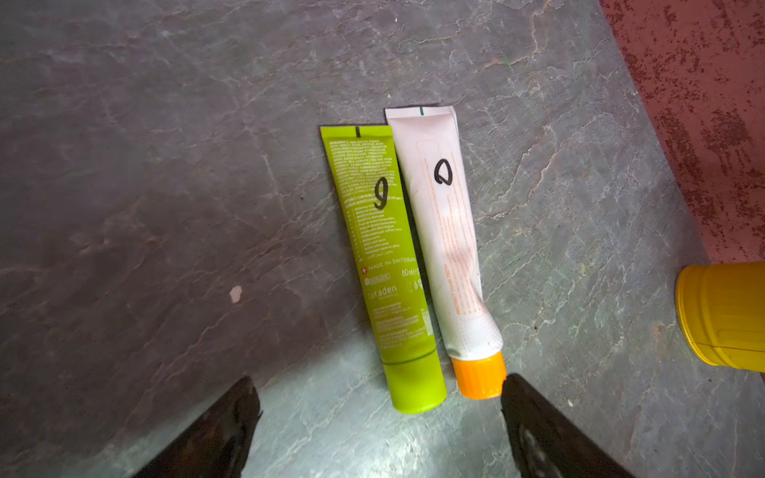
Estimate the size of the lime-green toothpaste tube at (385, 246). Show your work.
Actual span ≈ 15.2 cm
Edge pixels: (355, 127), (428, 409)
Span in pixels = √((428 - 355)² + (409 - 127)²) = 291 px
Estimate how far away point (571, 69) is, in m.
0.272
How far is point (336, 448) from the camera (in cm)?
13.5
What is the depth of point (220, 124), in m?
0.144
